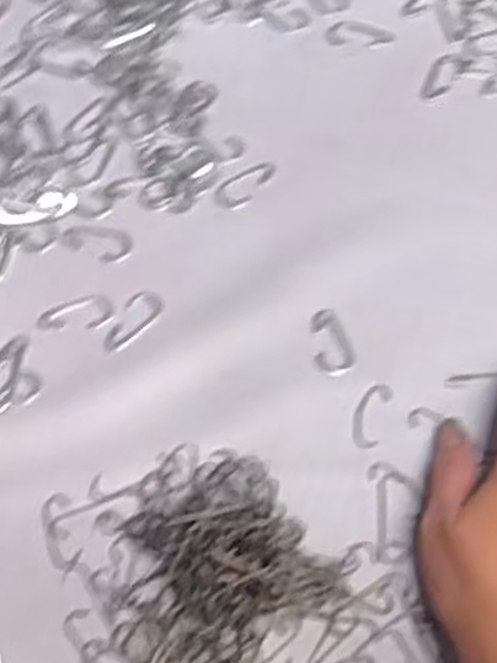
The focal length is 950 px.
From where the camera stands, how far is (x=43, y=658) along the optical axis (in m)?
0.403

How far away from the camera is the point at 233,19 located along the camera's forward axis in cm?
58.3

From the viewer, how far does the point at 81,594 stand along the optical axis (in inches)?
16.43

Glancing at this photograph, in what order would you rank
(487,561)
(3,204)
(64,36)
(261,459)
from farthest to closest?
1. (64,36)
2. (3,204)
3. (261,459)
4. (487,561)

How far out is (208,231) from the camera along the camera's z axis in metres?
0.515

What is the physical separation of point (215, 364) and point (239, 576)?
0.114 meters

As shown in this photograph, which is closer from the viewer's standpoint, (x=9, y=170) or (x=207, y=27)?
(x=9, y=170)

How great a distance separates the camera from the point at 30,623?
1.347 ft

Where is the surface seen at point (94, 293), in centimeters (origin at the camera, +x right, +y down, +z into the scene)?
(-8.1, -2.0, 49.1)

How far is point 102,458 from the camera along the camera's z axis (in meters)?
0.446

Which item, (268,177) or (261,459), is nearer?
(261,459)

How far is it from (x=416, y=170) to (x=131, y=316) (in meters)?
0.185

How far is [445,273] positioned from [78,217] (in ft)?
0.653

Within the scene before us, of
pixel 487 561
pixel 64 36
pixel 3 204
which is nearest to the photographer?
pixel 487 561

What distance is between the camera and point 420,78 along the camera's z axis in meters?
0.576

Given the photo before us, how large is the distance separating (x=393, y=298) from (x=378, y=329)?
0.021 meters

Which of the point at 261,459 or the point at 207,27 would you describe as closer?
the point at 261,459

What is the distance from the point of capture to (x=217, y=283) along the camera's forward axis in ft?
1.642

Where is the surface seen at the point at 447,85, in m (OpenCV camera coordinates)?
(0.115, -0.142, 0.575)

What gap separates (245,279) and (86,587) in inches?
7.13

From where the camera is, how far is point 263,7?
59.0cm

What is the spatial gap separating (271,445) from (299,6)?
0.286m

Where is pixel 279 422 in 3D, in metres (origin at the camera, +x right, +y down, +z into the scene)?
(0.015, 0.045, 0.466)
